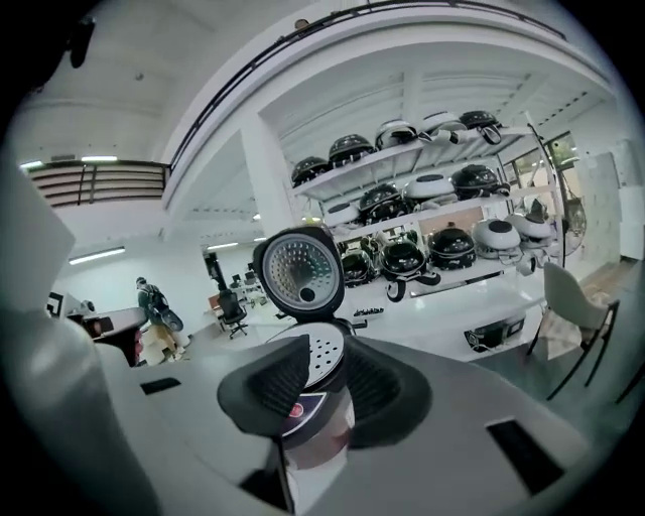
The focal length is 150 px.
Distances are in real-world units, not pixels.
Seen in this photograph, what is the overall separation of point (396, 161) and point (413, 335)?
4.157ft

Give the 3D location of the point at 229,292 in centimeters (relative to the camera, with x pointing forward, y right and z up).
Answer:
(354.3, -249.5, -77.8)

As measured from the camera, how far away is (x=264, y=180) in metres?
1.004

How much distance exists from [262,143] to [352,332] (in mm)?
1346

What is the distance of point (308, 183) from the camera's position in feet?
3.295

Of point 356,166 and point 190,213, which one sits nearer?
point 356,166

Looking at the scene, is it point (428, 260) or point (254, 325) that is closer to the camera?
point (428, 260)

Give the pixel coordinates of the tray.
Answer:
(325,352)

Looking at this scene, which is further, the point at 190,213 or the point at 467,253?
the point at 190,213

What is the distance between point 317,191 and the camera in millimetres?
1198

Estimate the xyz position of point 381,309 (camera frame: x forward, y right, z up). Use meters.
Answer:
(1.438, 0.557, -0.470)

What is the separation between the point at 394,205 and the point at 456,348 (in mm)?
1102

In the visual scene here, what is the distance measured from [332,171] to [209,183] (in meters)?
1.812

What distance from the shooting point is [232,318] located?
3.372 m

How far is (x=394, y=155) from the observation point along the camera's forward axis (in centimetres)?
79.0

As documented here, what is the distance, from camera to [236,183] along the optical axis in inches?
89.83

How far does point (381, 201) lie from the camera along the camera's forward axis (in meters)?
0.860

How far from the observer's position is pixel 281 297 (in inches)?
18.71
